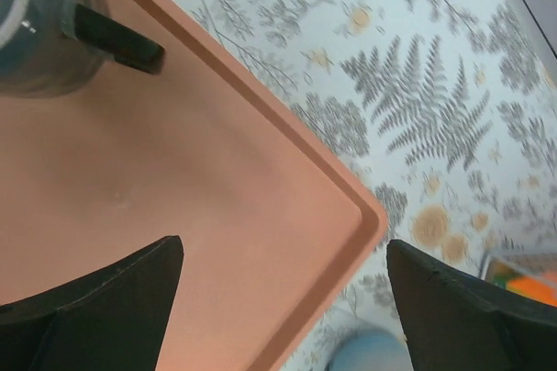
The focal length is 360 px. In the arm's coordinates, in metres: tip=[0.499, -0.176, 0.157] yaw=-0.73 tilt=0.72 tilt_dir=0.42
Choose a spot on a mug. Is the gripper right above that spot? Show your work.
Mug: pixel (58, 31)
Going straight down, the gripper lands at: (229, 194)
Gap right in the picture ≈ -0.080 m
Gap up in the picture ≈ 0.087 m
Picture right, in the arm's axes = (cos(yaw), sin(yaw)) = (cos(-0.73), sin(-0.73)) = (0.745, -0.667)
Picture up, in the arm's axes = (-sin(yaw), cos(yaw)) = (0.667, 0.745)
Move = gap right * picture right + gap up * picture up = -0.080 * (0.745, -0.667) + 0.087 * (0.667, 0.745) = (-0.002, 0.118) m
Target = tip + move = (0.499, -0.176) + (-0.002, 0.118) = (0.497, -0.058) m
Distance to move = sqrt((-0.002)^2 + 0.118^2) = 0.118 m
Lined up (within 0.02 m)? 0.118 >= 0.02, so no
